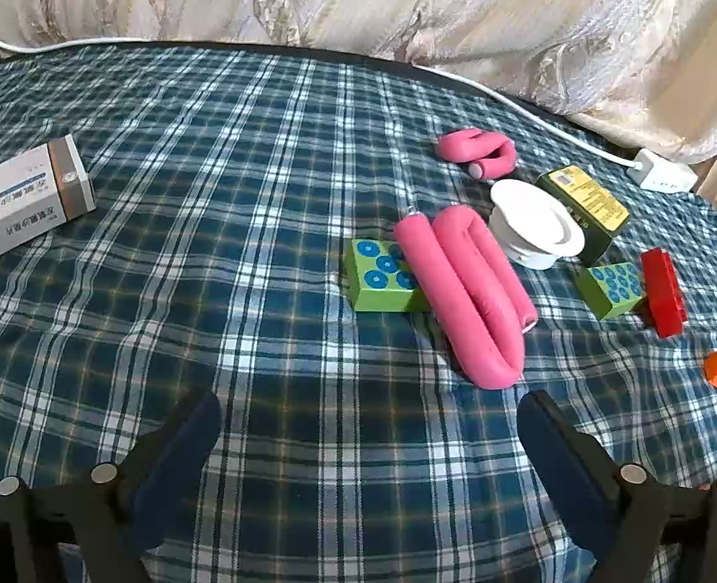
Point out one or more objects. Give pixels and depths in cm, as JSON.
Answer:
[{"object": "folded pink foam roller", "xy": [470, 290], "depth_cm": 14.9}, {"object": "woven plaid cloth", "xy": [304, 171], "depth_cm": 21.7}]

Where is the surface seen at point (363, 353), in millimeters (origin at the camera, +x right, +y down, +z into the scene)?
(2, 24, 147)

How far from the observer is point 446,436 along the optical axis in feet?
0.434

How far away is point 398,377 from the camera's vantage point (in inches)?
5.67

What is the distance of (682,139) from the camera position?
0.327 m

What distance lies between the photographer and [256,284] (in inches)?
6.18

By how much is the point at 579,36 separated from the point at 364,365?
396 mm

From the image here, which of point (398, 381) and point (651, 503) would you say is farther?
point (398, 381)

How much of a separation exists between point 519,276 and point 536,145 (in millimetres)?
216

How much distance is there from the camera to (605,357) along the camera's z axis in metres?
0.175

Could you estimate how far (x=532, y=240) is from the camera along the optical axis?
7.47 inches

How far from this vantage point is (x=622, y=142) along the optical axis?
37.9 cm

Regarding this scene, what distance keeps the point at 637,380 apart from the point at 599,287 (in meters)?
0.059

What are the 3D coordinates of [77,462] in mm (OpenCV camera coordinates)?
(-95, 58, 95)

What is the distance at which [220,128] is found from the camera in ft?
0.756

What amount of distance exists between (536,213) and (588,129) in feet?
1.075

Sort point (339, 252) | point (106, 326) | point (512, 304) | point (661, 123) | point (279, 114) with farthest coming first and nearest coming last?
point (661, 123) → point (279, 114) → point (339, 252) → point (512, 304) → point (106, 326)

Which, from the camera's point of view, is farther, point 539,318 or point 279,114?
point 279,114
